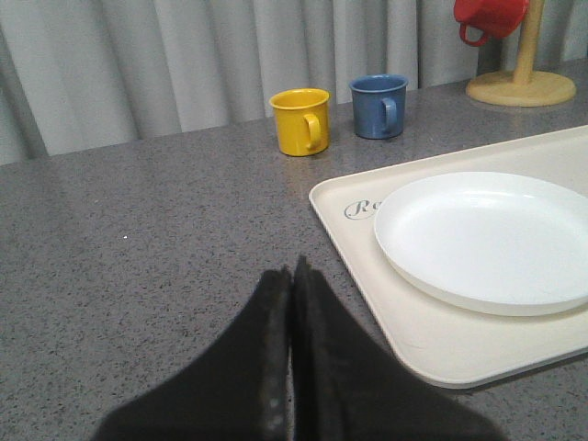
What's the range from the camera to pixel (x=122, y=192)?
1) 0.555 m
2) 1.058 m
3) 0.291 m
1
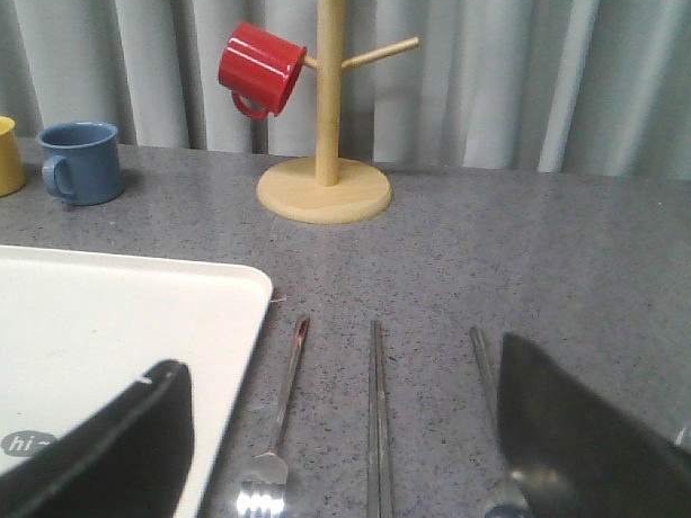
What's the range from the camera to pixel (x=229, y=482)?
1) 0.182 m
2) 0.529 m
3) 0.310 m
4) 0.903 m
3
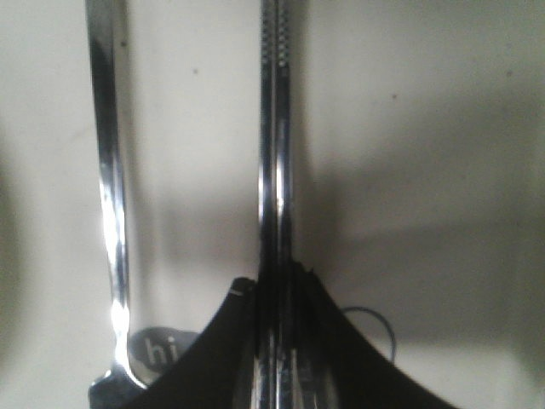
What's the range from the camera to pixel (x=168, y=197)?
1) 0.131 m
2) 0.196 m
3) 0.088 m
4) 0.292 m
1
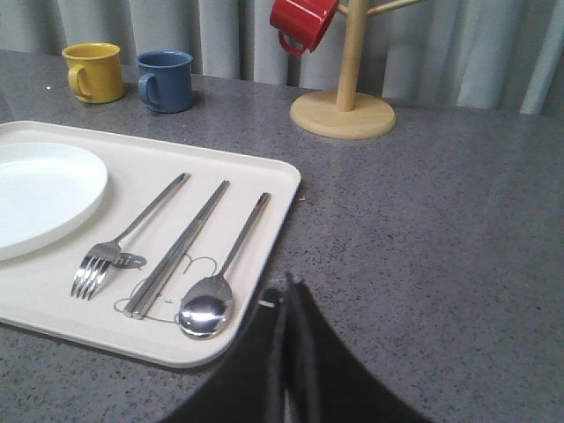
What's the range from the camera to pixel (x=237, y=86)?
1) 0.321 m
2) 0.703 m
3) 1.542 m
2
